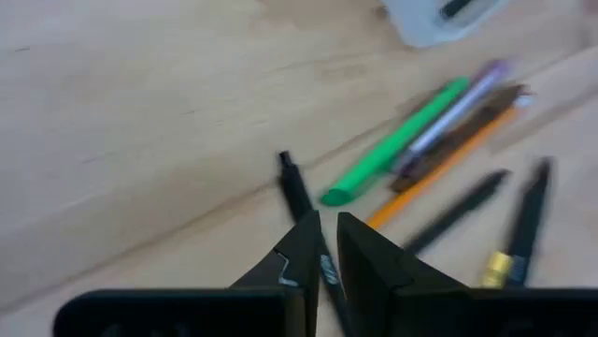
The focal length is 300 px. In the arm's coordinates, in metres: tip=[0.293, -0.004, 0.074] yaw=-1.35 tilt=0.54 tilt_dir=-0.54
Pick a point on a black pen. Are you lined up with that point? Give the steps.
Black pen: pixel (294, 191)
Where the gripper would land: (263, 207)
Error right in the picture ≈ 0.019 m
Error up in the picture ≈ 0.010 m
Picture right, in the arm's axes = (cos(yaw), sin(yaw)) = (cos(-1.35), sin(-1.35)) = (0.219, -0.976)
Picture up, in the arm's axes = (-sin(yaw), cos(yaw)) = (0.976, 0.219)
Move = error right · picture right + error up · picture up = 0.019 · (0.219, -0.976) + 0.010 · (0.976, 0.219) = (0.014, -0.016) m
Target = tip + move = (0.293, -0.004) + (0.014, -0.016) = (0.307, -0.020) m
Distance to move = √(0.014² + (-0.016)²) = 0.021 m
Lined up (within 0.02 m)? 0.021 ≥ 0.02, so no
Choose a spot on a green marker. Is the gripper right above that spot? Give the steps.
Green marker: pixel (397, 140)
Where the gripper would land: (263, 207)
Error right in the picture ≈ 0.093 m
Error up in the picture ≈ 0.045 m
Picture right, in the arm's axes = (cos(yaw), sin(yaw)) = (cos(-1.35), sin(-1.35)) = (0.219, -0.976)
Picture up, in the arm's axes = (-sin(yaw), cos(yaw)) = (0.976, 0.219)
Move = error right · picture right + error up · picture up = 0.093 · (0.219, -0.976) + 0.045 · (0.976, 0.219) = (0.064, -0.081) m
Target = tip + move = (0.293, -0.004) + (0.064, -0.081) = (0.357, -0.085) m
Distance to move = √(0.064² + (-0.081)²) = 0.103 m
Lined up (within 0.02 m)? 0.103 ≥ 0.02, so no
